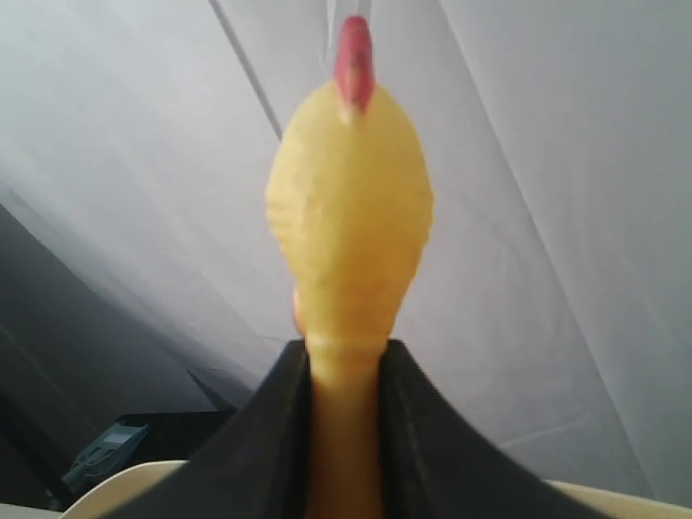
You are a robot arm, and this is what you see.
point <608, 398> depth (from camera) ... 416 mm.
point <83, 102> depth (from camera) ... 477 mm.
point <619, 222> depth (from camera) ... 333 mm.
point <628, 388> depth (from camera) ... 402 mm.
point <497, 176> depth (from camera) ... 351 mm.
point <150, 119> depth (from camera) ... 455 mm.
